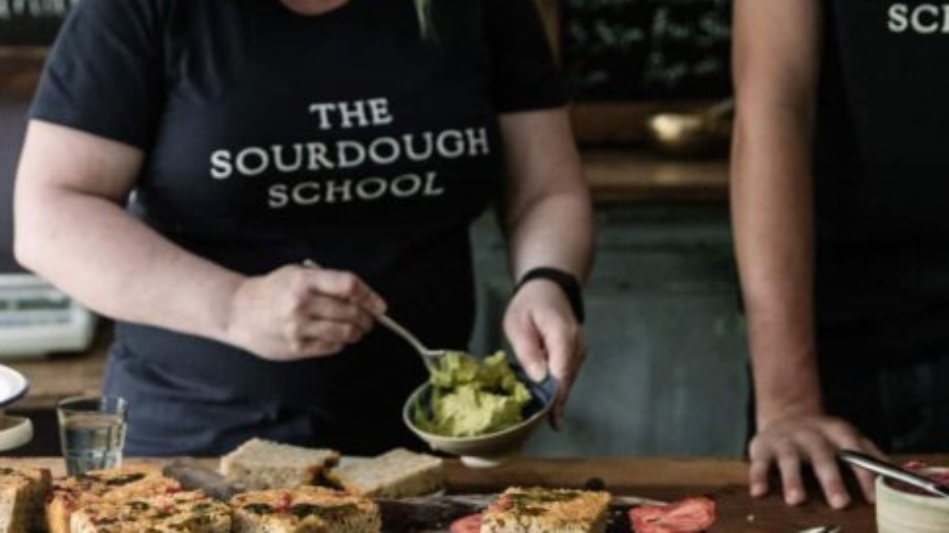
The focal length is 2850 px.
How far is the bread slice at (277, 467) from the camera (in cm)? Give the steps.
Endpoints: (218, 462), (336, 461)
Real size ≈ 7.8 cm
Size in the image = sqrt((336 - 218)^2 + (462 - 461)^2) = 118 px
Depth = focal length * real size / size in the image = 2850 * 7.8 / 118 = 188.4 cm
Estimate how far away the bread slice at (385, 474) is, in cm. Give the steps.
Endpoints: (326, 476), (444, 465)
Real size ≈ 7.9 cm
Size in the image = sqrt((444 - 326)^2 + (476 - 465)^2) = 119 px
Depth = focal length * real size / size in the image = 2850 * 7.9 / 119 = 189.2 cm
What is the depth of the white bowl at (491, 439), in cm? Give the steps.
Endpoints: (402, 414), (550, 410)
Real size ≈ 10.3 cm
Size in the image = sqrt((550 - 402)^2 + (414 - 410)^2) = 148 px
Depth = focal length * real size / size in the image = 2850 * 10.3 / 148 = 198.3 cm
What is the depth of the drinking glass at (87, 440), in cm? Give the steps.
Endpoints: (91, 396), (91, 473)
Real size ≈ 5.1 cm
Size in the image = 473 - 396 = 77 px
Depth = focal length * real size / size in the image = 2850 * 5.1 / 77 = 188.8 cm
